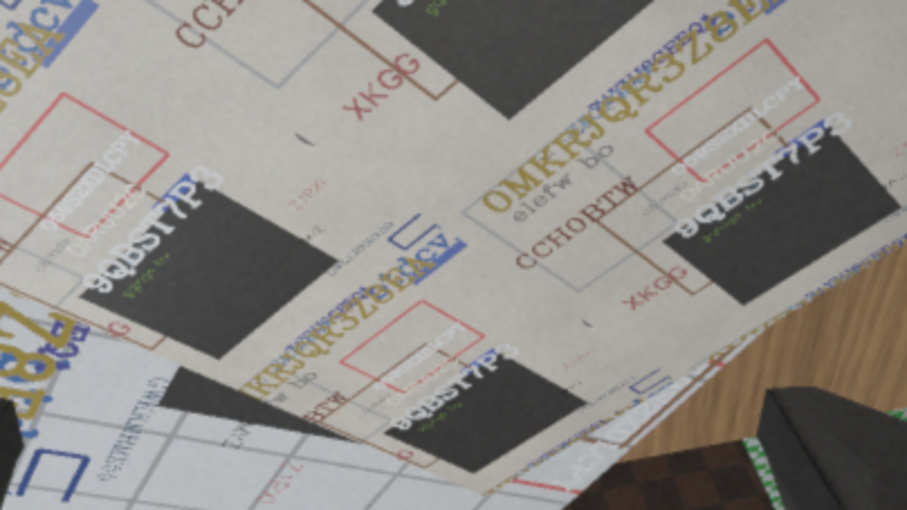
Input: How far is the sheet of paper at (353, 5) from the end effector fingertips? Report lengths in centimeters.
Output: 8.8 cm
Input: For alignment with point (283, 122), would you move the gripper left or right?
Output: left
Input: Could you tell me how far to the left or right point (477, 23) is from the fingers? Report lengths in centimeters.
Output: right 1.8 cm
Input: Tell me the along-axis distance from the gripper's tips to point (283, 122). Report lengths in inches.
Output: 3.4 in
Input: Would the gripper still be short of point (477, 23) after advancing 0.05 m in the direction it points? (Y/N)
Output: Y
